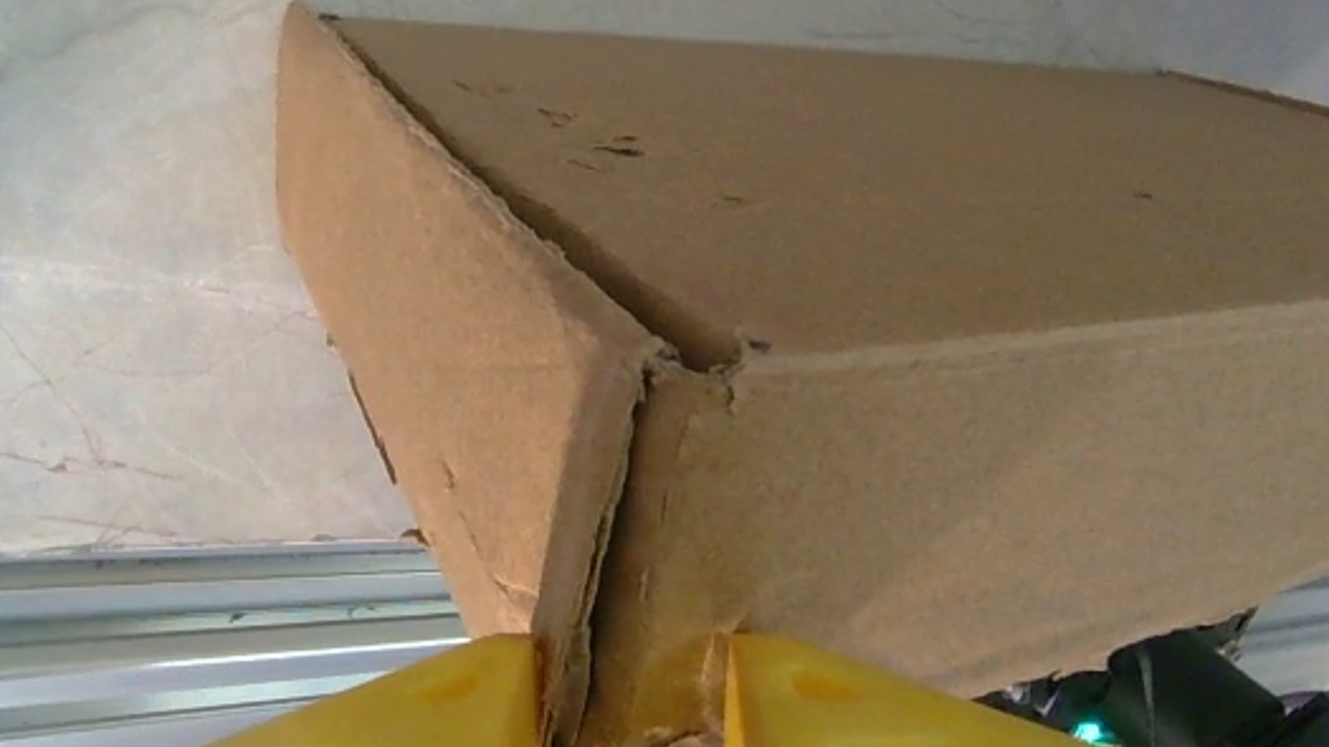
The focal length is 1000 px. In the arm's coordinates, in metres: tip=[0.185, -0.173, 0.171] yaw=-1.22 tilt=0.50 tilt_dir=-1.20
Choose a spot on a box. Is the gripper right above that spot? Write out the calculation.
Box: pixel (917, 335)
Going straight down, the gripper lands at: (632, 685)
Gap right in the image ≈ 0.027 m
Gap up in the image ≈ 0.031 m
Image right, in the arm's axes = (cos(yaw), sin(yaw)) = (cos(-1.22), sin(-1.22)) = (0.344, -0.939)
Image up, in the arm's axes = (-sin(yaw), cos(yaw)) = (0.939, 0.344)
Move = gap right * image right + gap up * image up = 0.027 * (0.344, -0.939) + 0.031 * (0.939, 0.344) = (0.038, -0.015) m
Goal = tip + move = (0.185, -0.173) + (0.038, -0.015) = (0.223, -0.188) m
Distance to move = sqrt(0.038^2 + (-0.015)^2) = 0.041 m
Lined up (within 0.02 m)? 0.041 >= 0.02, so no
